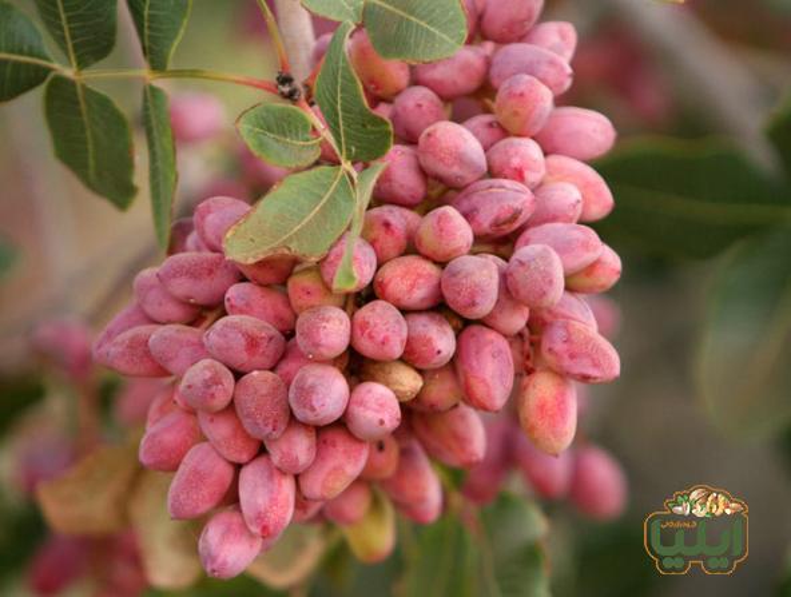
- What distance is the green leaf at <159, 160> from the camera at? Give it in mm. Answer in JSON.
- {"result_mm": 459}
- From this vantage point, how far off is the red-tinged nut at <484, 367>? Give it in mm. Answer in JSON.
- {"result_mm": 430}
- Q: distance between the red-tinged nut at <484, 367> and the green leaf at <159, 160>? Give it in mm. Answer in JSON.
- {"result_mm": 106}
